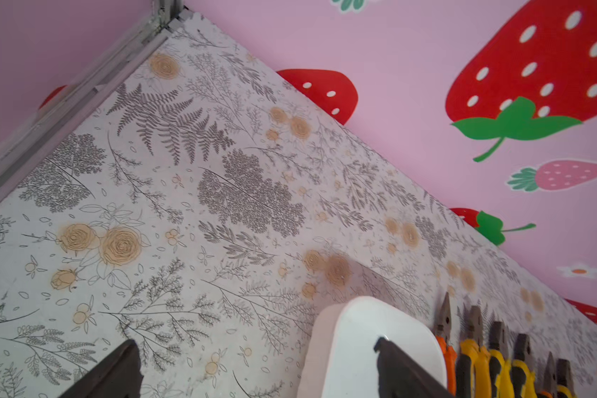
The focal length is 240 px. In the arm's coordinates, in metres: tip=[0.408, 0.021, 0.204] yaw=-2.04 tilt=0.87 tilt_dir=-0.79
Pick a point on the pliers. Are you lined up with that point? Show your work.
Pliers: pixel (441, 327)
Where the gripper would land if it went straight down: (204, 320)
Error right in the picture ≈ 0.347 m
Error up in the picture ≈ -0.016 m
Picture right, in the arm's axes = (cos(yaw), sin(yaw)) = (cos(-2.04), sin(-2.04)) = (-0.452, -0.892)
Picture up, in the arm's axes = (-sin(yaw), cos(yaw)) = (0.892, -0.452)
Move = error right × picture right + error up × picture up = 0.347 × (-0.452, -0.892) + (-0.016) × (0.892, -0.452) = (-0.171, -0.302) m
Target = tip + move = (0.408, 0.021) + (-0.171, -0.302) = (0.237, -0.281) m
Distance to move = √((-0.171)² + (-0.302)²) = 0.347 m
Lined up (within 0.02 m)? 0.347 ≥ 0.02, so no
